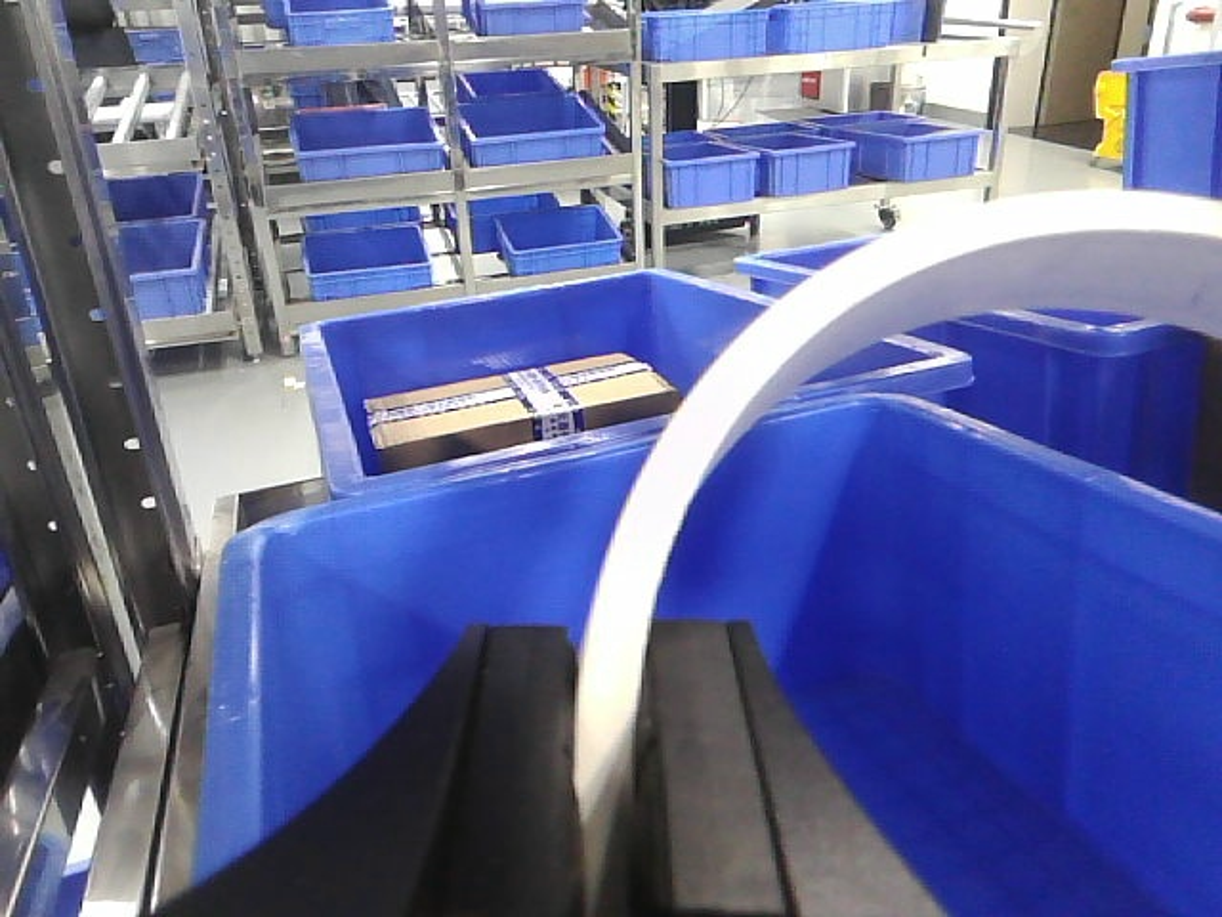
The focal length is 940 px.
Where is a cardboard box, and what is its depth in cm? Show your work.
Position in the image: (493, 411)
Endpoints: (373, 436), (666, 380)
Span in pixels = sqrt((666 - 373)^2 + (436 - 380)^2) = 298 px
Real span ≈ 24.3 cm
Distance from the camera = focal length * real span / span in pixels = 940 * 24.3 / 298 = 76.7 cm
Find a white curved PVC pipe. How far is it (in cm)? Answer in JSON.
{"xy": [1138, 253], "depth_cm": 11.8}
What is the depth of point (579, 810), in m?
0.089
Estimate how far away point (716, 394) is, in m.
0.110
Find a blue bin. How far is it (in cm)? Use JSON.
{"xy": [1173, 128], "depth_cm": 94.8}
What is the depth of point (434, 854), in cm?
7.1
